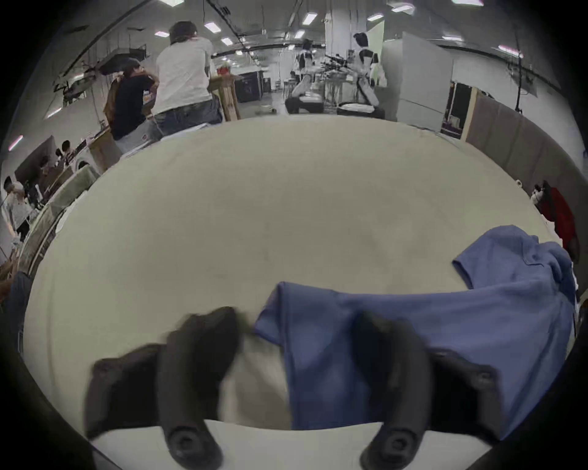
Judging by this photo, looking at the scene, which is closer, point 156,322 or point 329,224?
point 156,322

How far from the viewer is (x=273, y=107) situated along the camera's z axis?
3403 millimetres

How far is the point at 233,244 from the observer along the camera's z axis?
0.488 feet

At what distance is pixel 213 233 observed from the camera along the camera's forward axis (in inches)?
6.28

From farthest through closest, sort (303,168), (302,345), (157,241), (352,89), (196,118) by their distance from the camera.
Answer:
(352,89)
(196,118)
(303,168)
(157,241)
(302,345)

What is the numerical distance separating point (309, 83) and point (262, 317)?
3628mm

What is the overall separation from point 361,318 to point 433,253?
109 millimetres

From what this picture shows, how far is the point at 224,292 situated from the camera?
4.68 inches

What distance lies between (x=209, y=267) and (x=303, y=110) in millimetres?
3362

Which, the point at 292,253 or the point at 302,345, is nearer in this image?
the point at 302,345

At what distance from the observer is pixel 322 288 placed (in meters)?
0.120

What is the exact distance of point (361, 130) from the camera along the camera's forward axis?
402 mm

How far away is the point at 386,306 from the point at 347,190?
0.464 feet

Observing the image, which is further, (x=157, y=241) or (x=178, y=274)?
(x=157, y=241)

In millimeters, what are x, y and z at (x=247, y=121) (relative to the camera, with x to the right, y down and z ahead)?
(-166, -398, 514)

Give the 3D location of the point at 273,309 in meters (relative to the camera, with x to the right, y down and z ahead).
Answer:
(-0.014, 0.050, 0.110)

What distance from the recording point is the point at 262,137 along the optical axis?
35.7 cm

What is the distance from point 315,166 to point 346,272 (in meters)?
0.172

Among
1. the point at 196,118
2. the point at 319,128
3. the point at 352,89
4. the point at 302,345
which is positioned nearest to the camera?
the point at 302,345

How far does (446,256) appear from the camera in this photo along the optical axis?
130 mm

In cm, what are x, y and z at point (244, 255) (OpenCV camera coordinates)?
(-4.2, 1.6, 14.1)

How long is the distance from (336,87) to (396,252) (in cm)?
383.6

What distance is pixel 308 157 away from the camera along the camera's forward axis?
0.265m
